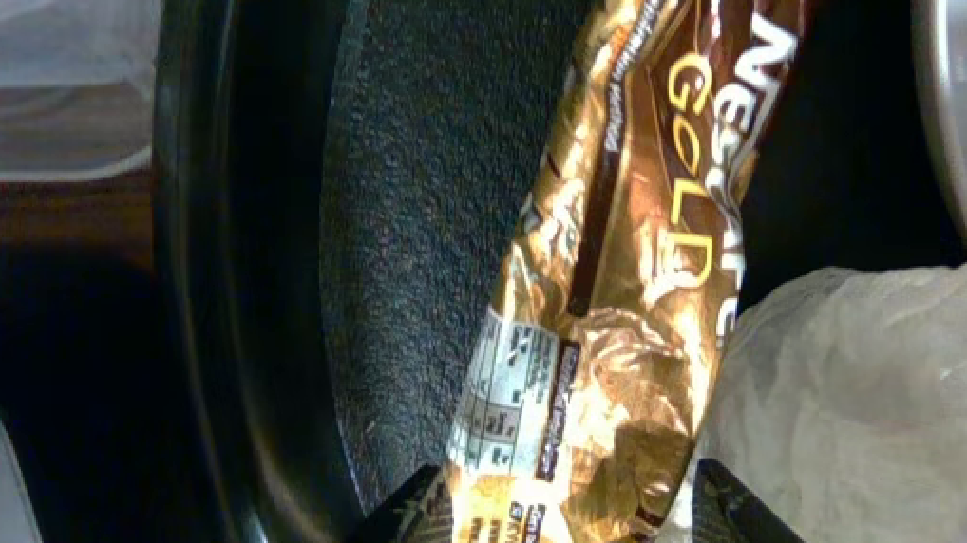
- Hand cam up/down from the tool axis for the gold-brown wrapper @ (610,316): Up.
